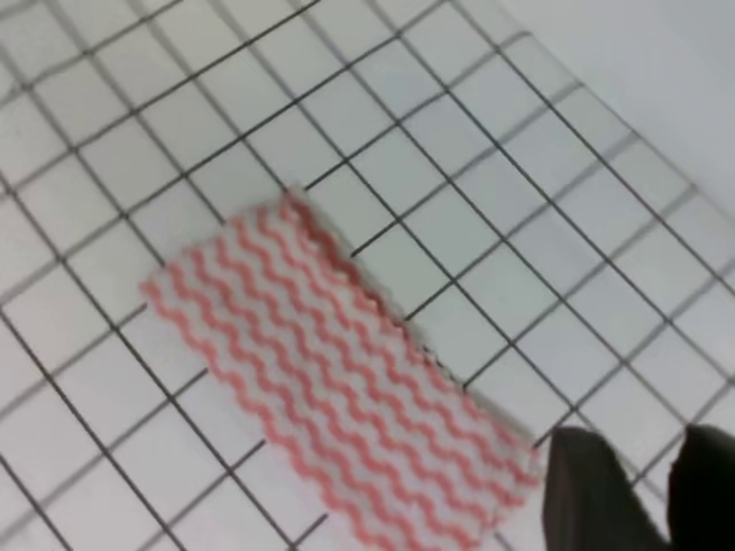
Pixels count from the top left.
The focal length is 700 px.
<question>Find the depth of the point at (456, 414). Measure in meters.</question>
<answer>roughly 0.366 m</answer>
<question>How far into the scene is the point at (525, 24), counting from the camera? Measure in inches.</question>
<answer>roughly 16.9 in</answer>
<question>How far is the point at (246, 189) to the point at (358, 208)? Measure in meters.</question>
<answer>roughly 0.064 m</answer>
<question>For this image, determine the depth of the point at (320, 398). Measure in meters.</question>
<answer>roughly 0.360 m</answer>
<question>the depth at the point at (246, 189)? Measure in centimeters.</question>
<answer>roughly 39.4 cm</answer>
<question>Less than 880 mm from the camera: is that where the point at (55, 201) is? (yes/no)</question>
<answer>yes</answer>
